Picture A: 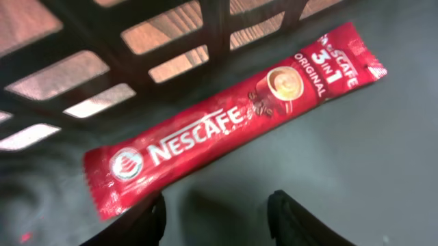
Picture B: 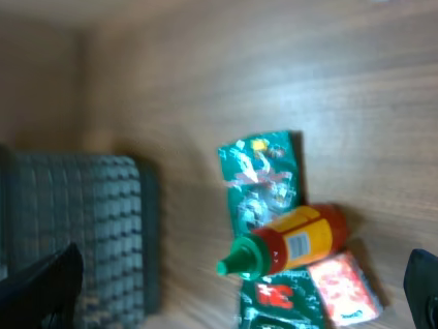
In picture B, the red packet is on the right.
